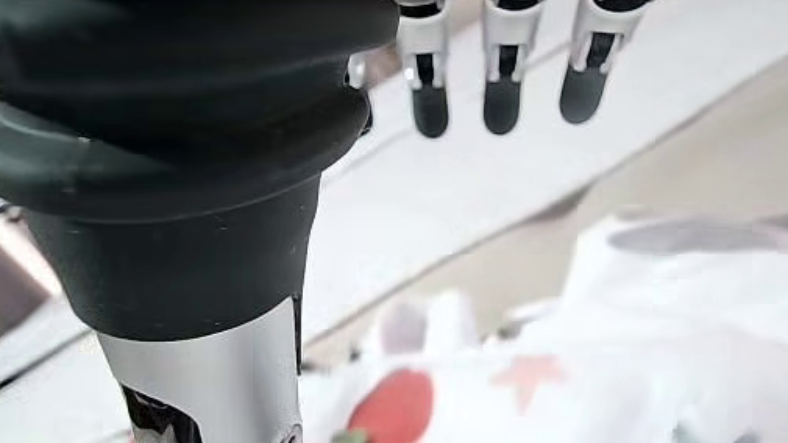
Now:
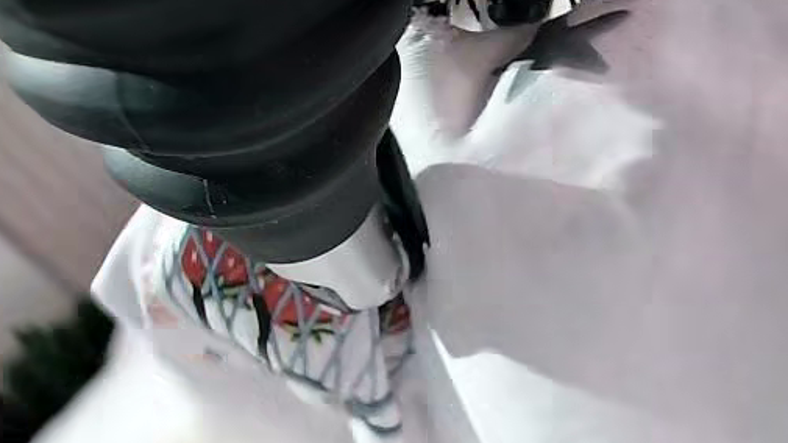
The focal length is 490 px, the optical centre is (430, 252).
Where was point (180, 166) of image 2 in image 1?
on the gripper
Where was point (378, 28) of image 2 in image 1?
on the gripper
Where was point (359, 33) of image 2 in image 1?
on the gripper
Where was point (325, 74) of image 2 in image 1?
on the gripper
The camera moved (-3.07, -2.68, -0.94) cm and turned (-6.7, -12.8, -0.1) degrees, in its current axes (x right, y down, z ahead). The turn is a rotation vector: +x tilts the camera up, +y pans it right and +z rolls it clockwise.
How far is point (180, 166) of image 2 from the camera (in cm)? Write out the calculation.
Same point in image 1: it moves with the camera, so can't triangulate
Depth: about 5.6 cm
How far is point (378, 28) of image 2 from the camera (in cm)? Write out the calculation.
Same point in image 1: it moves with the camera, so can't triangulate
Depth: about 5.2 cm
